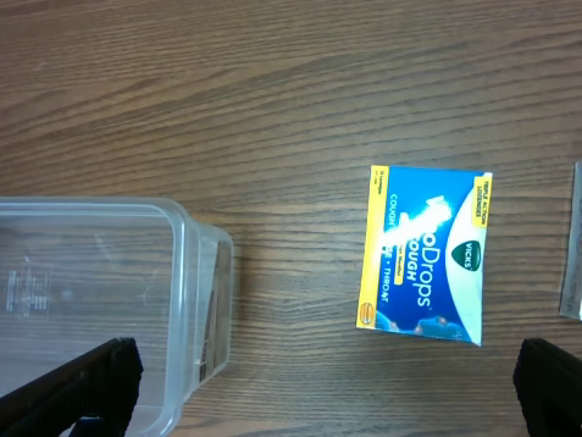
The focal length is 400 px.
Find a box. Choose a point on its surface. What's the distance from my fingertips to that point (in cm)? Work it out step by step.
Where the fingertips would meet: pixel (321, 360), depth: about 9.5 cm
Box: pixel (427, 217), depth: about 26.5 cm
Forward = object depth - fingertip depth = 26.5 - 9.5 = 17.0 cm
Right of the fingertips: about 7.1 cm
Down from the fingertips: about -3.3 cm
Total distance = sqrt(forward^2 + right^2 + down^2) = sqrt(17.0^2 + 7.1^2 + (-3.3)^2) = 18.7 cm
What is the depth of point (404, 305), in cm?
26.3
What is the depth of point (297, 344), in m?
0.301
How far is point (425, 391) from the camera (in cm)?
28.2
